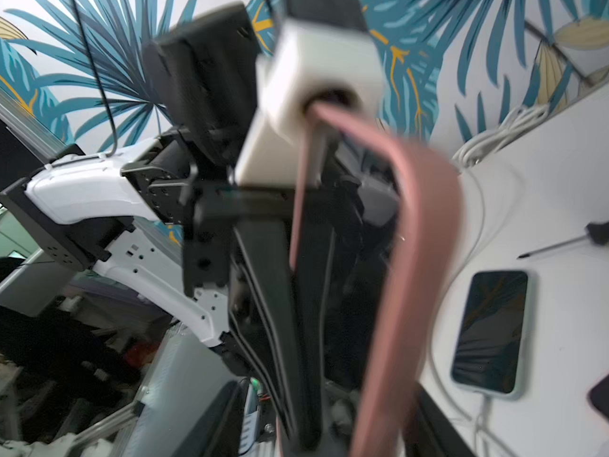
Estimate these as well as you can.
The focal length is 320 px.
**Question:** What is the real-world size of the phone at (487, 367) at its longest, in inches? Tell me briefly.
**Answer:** It comes to about 5.7in.

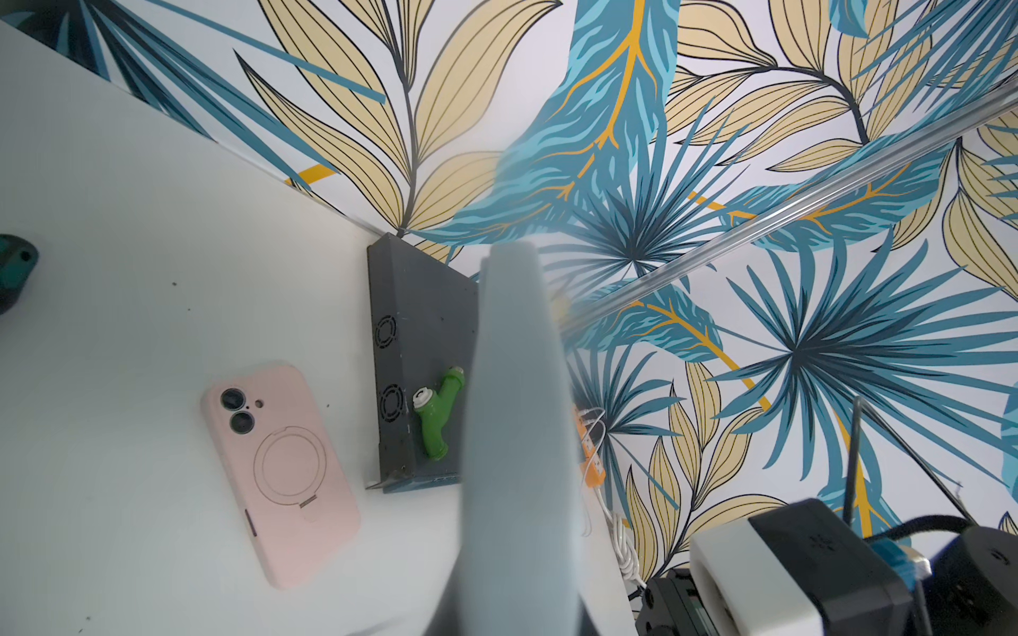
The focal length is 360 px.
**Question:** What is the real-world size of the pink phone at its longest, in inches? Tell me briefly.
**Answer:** It comes to about 5.9in.

